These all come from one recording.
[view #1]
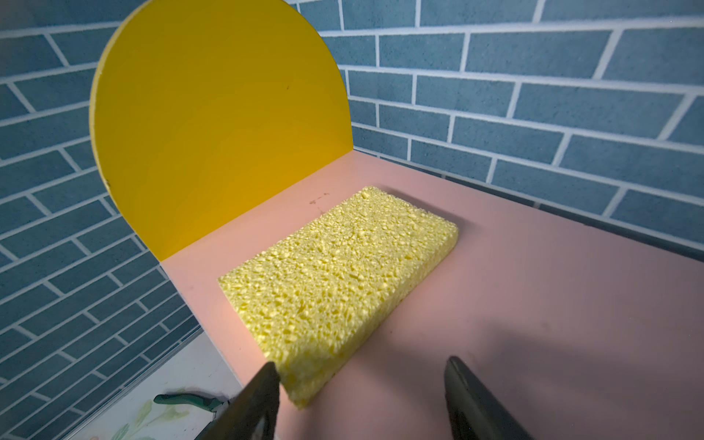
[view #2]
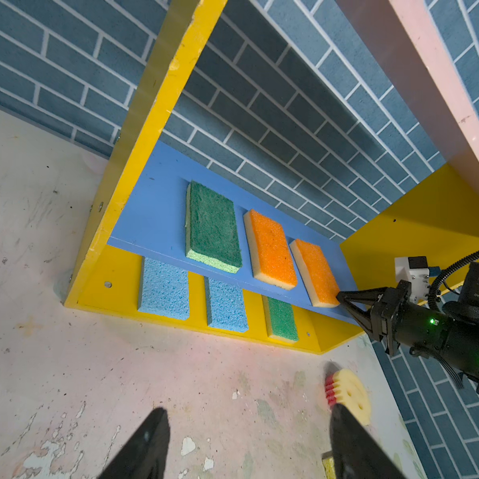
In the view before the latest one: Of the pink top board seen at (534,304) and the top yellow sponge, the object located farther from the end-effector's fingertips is the pink top board.
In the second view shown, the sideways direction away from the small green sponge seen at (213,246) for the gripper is right.
